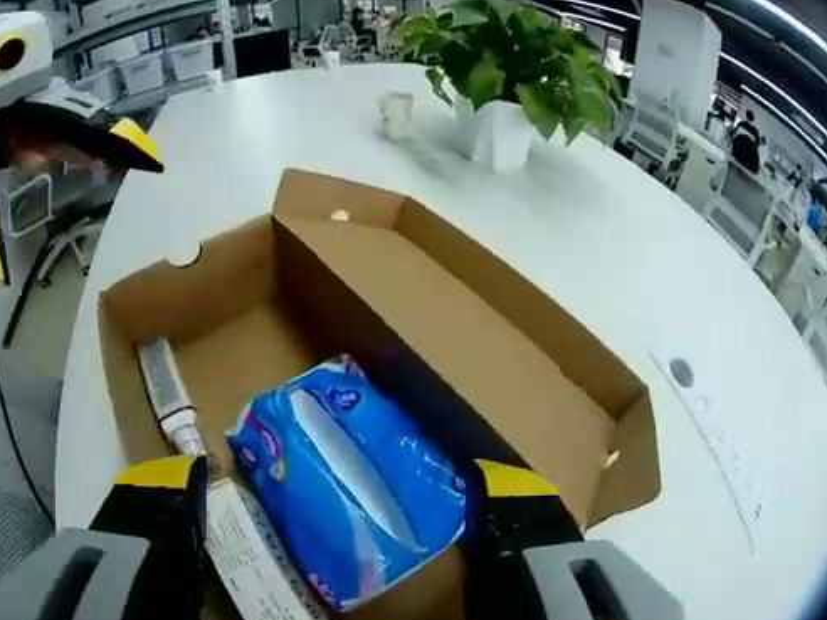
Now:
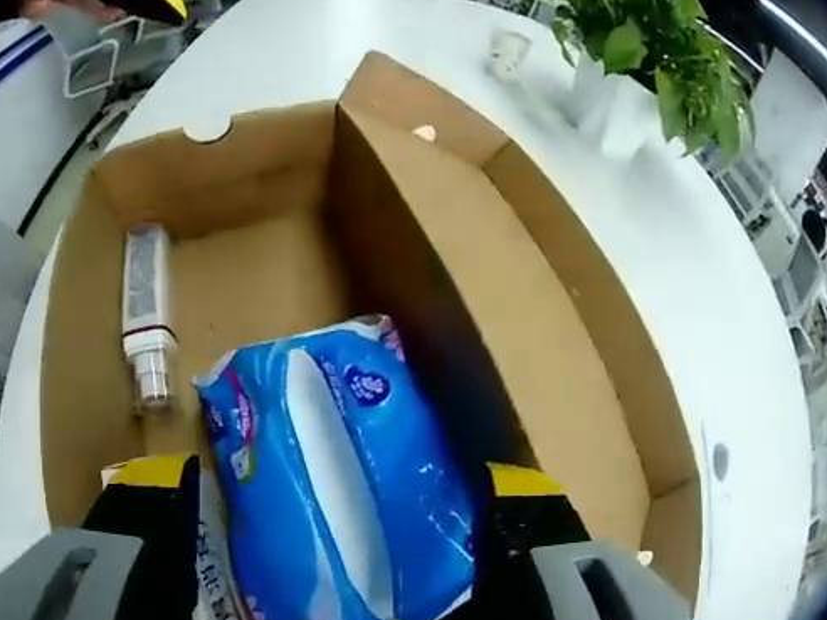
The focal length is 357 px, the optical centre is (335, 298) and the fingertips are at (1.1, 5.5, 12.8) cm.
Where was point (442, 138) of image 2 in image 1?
[355, 215]
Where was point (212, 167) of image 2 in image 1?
[194, 281]
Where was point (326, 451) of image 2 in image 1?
[331, 444]
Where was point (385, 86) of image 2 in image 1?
[303, 192]
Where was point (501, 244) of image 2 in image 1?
[419, 281]
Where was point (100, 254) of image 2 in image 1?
[125, 366]
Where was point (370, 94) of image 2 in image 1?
[294, 201]
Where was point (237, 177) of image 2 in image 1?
[213, 286]
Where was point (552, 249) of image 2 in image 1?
[458, 267]
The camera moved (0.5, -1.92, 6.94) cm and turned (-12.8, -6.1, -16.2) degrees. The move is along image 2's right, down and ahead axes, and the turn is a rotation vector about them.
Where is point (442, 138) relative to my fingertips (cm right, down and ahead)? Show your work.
Same point in image 1: (355, 215)
Lens distortion: too large to triangulate
Estimated depth ≈ 22.9 cm
Right of the camera ≈ 7.7 cm
Down from the camera ≈ -11.5 cm
From the fingertips = (right, down, depth) − fingertips = (7.7, -11.5, 22.9) − (1.1, 5.5, 12.8) = (6.6, -17.0, 10.1) cm
Is that point where the fingertips would close? no
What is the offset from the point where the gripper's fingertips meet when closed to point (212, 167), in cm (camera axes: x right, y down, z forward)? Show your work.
Same point in image 1: (194, 281)
Lens distortion: significant, but it mostly cancels in the depth
Corrected for the turn = (194, 281) rotated by (12.8, 6.1, 16.2) degrees = (252, 167)
Shift in x = 252 − 212 = 40 px
Pixels from centre = 252 − 335 = -83 px
Depth = (focal length × move right − pixels from centre × move ahead) ÷ shift = (357 × 0.5 − (-83) × 6.94) ÷ 40 = (178.5 − (-576.02)) ÷ 40 = 754.52 ÷ 40 = 18.9 cm
Right of the camera ≈ -7.2 cm
Down from the camera ≈ -7.7 cm
From the fingertips = (right, down, depth) − fingertips = (-7.2, -7.7, 18.9) − (1.1, 5.5, 12.8) = (-8.3, -13.2, 6.1) cm
Is that point where the fingertips would close? no
